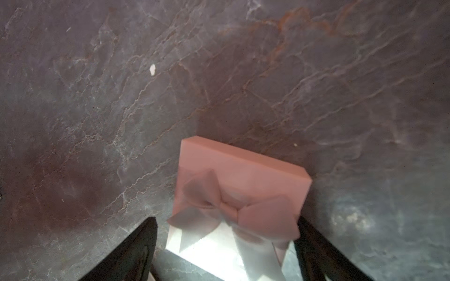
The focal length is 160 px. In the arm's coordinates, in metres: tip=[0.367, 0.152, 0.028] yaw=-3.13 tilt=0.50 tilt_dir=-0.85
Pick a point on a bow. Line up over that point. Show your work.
Bow: at (263, 223)
Where the gripper would land: (223, 227)
Offset right in the image ≈ 0.024 m
Offset up in the image ≈ 0.013 m
Image right, in the arm's axes = (cos(yaw), sin(yaw)) = (cos(-3.13), sin(-3.13)) = (-1.000, -0.012)
Image up, in the arm's axes = (-sin(yaw), cos(yaw)) = (0.012, -1.000)
Move = offset right · image right + offset up · image up = 0.024 · (-1.000, -0.012) + 0.013 · (0.012, -1.000) = (-0.024, -0.013) m
Target = tip + move = (0.367, 0.152) + (-0.024, -0.013) = (0.343, 0.139) m
Length of the move = √((-0.024)² + (-0.013)²) = 0.027 m
Lined up already (within 0.02 m)? 0.027 ≥ 0.02, so no
